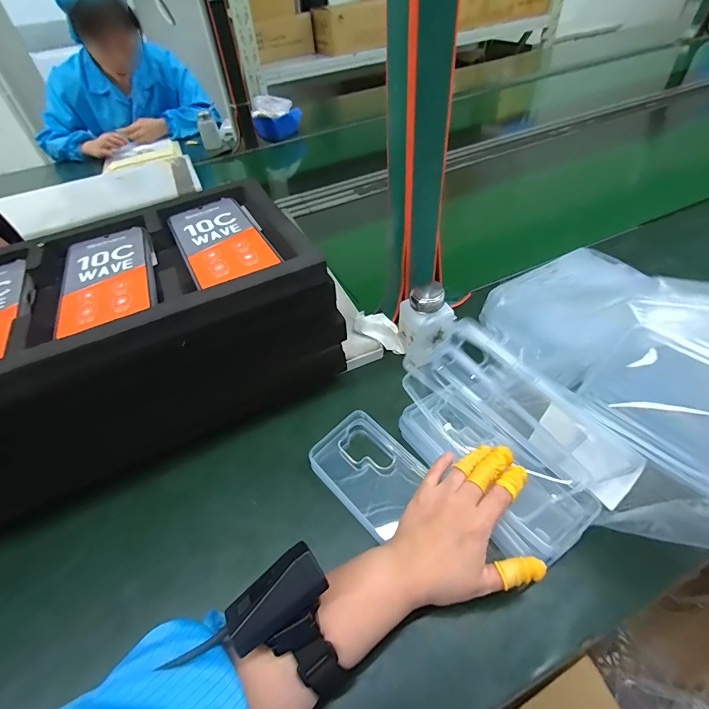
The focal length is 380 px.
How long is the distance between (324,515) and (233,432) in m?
0.143

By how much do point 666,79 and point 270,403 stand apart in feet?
7.217

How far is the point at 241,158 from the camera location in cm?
115.3

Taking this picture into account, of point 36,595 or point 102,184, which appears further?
point 102,184

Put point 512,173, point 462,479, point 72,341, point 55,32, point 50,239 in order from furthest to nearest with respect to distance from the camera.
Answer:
point 55,32 → point 512,173 → point 50,239 → point 462,479 → point 72,341

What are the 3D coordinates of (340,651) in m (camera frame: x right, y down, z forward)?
(-0.011, 0.210, 0.273)

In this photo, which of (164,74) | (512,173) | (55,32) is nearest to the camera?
(512,173)

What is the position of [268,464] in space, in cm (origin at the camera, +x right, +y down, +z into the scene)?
(-9.5, 12.1, 41.5)

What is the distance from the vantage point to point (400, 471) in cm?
40.0

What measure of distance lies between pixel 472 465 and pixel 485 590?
9.5cm

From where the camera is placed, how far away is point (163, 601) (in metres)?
0.336

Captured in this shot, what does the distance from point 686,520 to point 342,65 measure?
2.220 m

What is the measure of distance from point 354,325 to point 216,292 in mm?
249

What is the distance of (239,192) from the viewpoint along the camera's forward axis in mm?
442

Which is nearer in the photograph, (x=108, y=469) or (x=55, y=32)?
(x=108, y=469)

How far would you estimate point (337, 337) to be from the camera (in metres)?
0.415

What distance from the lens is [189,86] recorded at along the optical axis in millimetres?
1331

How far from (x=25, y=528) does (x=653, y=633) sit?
85.3 centimetres

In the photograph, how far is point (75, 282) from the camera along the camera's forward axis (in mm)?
346

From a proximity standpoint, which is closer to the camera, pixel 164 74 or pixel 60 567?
pixel 60 567

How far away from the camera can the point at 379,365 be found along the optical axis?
50.0 cm

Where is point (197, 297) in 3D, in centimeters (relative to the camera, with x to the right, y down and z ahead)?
(-12.7, -4.6, 29.9)

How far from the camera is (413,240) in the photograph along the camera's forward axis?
1.392 feet
